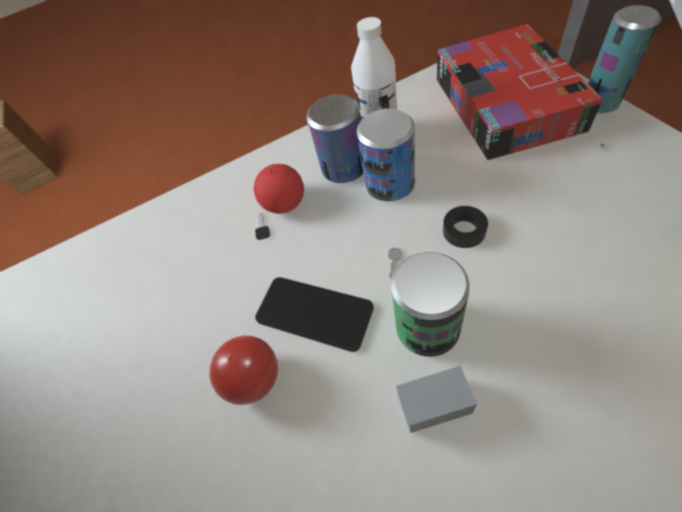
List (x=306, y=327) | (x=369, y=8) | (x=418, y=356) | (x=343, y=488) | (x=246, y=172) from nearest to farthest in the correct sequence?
(x=343, y=488)
(x=418, y=356)
(x=306, y=327)
(x=246, y=172)
(x=369, y=8)

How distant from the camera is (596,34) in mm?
1845

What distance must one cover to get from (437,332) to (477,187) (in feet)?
0.890

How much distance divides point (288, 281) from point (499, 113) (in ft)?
1.233

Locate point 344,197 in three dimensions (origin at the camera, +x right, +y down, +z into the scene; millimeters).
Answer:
(6, -88, 608)

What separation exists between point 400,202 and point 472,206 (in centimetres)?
10.2

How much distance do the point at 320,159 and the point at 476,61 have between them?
11.78 inches

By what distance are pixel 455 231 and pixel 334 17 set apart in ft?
8.306

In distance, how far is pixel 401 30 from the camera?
2361 mm

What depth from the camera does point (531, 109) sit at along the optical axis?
22.15 inches

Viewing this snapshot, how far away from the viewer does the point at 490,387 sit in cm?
42.9

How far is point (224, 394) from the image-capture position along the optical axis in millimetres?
419

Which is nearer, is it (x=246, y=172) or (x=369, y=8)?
(x=246, y=172)

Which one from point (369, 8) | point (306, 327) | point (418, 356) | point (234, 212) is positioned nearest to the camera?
point (418, 356)

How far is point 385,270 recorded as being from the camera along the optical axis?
1.730ft

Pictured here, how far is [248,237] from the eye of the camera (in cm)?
59.6

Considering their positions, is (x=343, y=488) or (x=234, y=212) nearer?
(x=343, y=488)

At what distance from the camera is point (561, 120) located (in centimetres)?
56.8

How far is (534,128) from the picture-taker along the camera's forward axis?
0.568 m

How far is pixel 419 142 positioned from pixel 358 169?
0.118 metres

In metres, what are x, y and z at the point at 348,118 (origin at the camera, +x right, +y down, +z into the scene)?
(0.010, -0.182, 0.536)

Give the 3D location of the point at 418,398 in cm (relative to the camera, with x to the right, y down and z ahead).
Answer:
(7.5, 14.0, 39.5)
